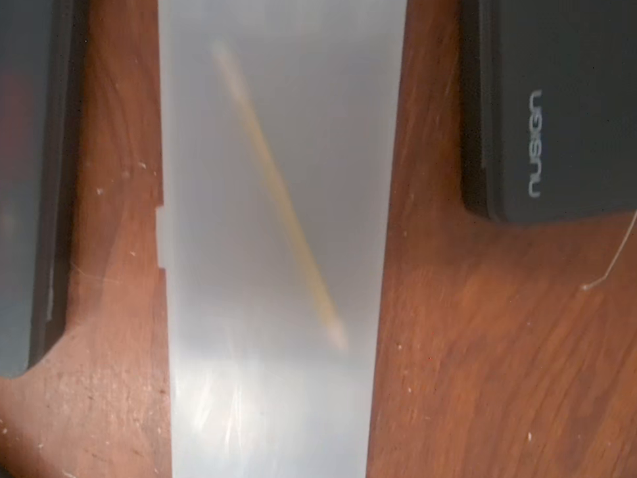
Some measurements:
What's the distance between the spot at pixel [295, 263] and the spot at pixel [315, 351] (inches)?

about 1.3 inches

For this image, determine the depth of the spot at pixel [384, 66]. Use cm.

about 15.5 centimeters

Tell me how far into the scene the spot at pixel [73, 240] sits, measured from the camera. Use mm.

about 149 millimeters

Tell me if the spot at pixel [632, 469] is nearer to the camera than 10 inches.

yes

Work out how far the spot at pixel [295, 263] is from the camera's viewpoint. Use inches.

about 6.3 inches

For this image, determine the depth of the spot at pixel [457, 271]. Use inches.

about 6.8 inches

